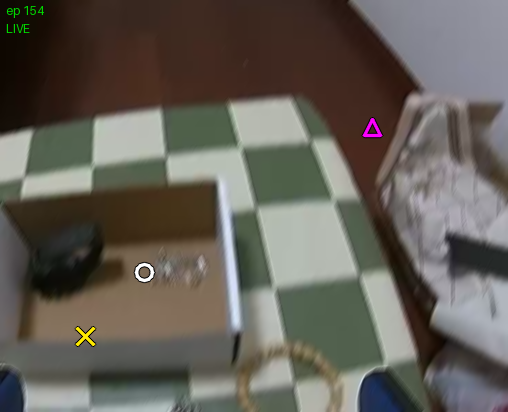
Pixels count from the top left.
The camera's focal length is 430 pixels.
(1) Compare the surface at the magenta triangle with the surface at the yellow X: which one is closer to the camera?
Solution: The surface at the yellow X.
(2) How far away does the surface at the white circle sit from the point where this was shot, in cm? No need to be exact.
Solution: About 34 cm.
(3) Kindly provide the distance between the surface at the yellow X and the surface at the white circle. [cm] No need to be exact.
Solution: About 7 cm.
